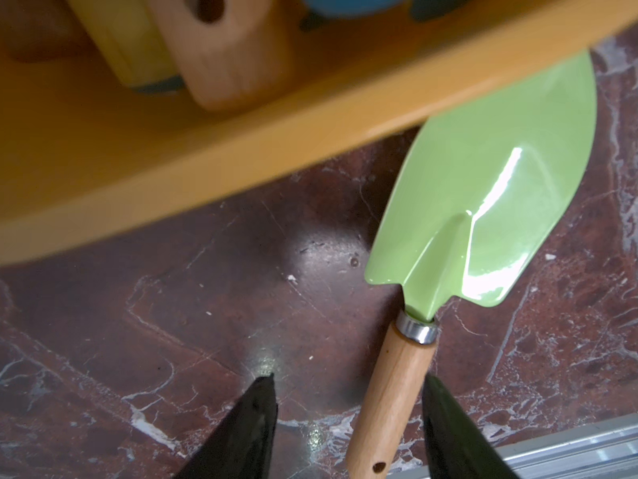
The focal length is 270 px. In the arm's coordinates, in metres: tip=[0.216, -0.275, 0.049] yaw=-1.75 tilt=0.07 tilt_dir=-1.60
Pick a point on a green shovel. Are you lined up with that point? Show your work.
Green shovel: pixel (487, 178)
Going straight down, the gripper lands at: (341, 309)
Gap right in the image ≈ 0.055 m
Gap up in the image ≈ 0.062 m
Image right, in the arm's axes = (cos(yaw), sin(yaw)) = (cos(-1.75), sin(-1.75)) = (-0.178, -0.984)
Image up, in the arm's axes = (-sin(yaw), cos(yaw)) = (0.984, -0.178)
Move = gap right · image right + gap up · image up = 0.055 · (-0.178, -0.984) + 0.062 · (0.984, -0.178) = (0.051, -0.065) m
New position = tip + move = (0.216, -0.275) + (0.051, -0.065) = (0.267, -0.340) m
Distance to move = √(0.051² + (-0.065)²) = 0.083 m
Lined up (within 0.02 m)? 0.083 ≥ 0.02, so no
